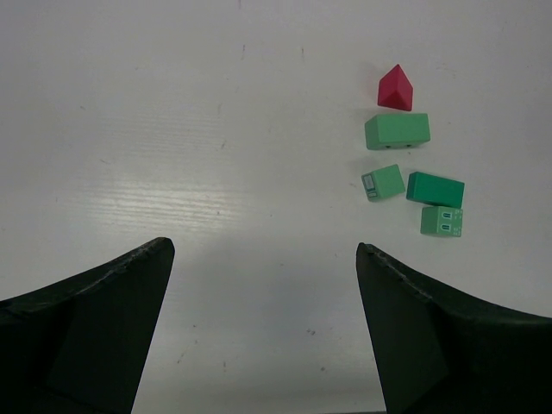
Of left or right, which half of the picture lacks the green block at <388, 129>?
Left
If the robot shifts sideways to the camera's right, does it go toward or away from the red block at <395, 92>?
Toward
